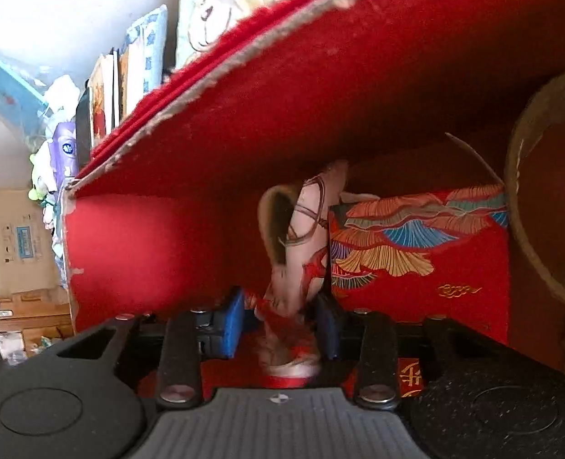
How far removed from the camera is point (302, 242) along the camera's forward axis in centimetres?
12.9

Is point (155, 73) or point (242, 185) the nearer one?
point (242, 185)

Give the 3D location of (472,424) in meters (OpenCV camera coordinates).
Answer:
(0.033, 0.034, 0.045)

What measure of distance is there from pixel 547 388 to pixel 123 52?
0.623 m

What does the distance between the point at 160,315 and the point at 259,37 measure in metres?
0.205

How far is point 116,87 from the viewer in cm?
44.4

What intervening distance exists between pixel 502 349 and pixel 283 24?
94 mm

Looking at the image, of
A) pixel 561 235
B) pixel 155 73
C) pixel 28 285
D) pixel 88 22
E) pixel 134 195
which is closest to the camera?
pixel 561 235

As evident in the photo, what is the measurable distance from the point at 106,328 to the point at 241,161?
116 millimetres

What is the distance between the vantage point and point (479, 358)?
0.062m

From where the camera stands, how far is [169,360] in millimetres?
68

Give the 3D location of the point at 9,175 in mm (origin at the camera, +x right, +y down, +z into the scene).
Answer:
(-1208, -219, 1128)

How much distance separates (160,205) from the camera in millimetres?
239

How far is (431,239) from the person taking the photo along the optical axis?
0.418ft

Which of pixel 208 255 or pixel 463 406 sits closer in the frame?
pixel 463 406

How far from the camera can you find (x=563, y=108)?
10.0cm

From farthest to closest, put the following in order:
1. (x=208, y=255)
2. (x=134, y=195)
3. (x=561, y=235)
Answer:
(x=208, y=255)
(x=134, y=195)
(x=561, y=235)

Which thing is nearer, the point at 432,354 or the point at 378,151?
the point at 432,354

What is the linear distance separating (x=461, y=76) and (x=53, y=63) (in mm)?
804

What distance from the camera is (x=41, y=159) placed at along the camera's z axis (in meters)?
0.603

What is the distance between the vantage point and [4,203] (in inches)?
33.96

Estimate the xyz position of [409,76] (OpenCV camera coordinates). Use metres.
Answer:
(0.042, -0.050, 0.099)

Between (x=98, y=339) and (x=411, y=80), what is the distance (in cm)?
12.5
